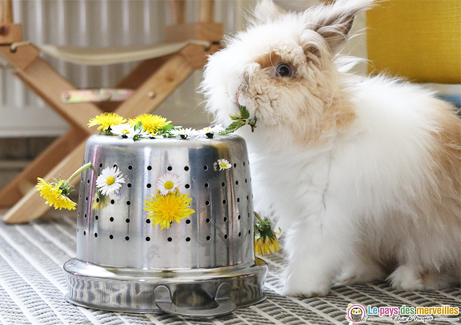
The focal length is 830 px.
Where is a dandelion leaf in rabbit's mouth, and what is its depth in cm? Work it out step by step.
Position in the image: (241, 121)
Opposite edges: (221, 133), (254, 115)
Apparent size = sqrt((254 - 221)^2 + (133 - 115)^2) = 38 px
Physical size ≈ 3.6 cm
Distance from the camera = focal length * physical size / apparent size = 830 * 3.6 / 38 = 78.6 cm
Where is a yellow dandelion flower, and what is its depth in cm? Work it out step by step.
Position in the image: (168, 208)
Opposite edges: (144, 209), (189, 205)
Apparent size = sqrt((189 - 144)^2 + (209 - 205)^2) = 45 px
Physical size ≈ 4.0 cm
Distance from the camera = focal length * physical size / apparent size = 830 * 4.0 / 45 = 73.8 cm
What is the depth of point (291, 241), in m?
0.832
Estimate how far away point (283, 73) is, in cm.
78.2
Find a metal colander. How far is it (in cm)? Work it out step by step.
Position in the image: (176, 251)
Opposite edges: (65, 263), (252, 207)
Apparent size = sqrt((252 - 65)^2 + (263 - 207)^2) = 195 px
Physical size ≈ 17.4 cm
Distance from the camera = focal length * physical size / apparent size = 830 * 17.4 / 195 = 74.1 cm
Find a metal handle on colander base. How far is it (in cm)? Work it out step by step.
Position in the image: (195, 312)
Opposite edges: (155, 302), (235, 304)
Apparent size = sqrt((235 - 155)^2 + (304 - 302)^2) = 80 px
Physical size ≈ 7.1 cm
Distance from the camera = focal length * physical size / apparent size = 830 * 7.1 / 80 = 73.7 cm
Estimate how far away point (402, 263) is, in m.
0.867
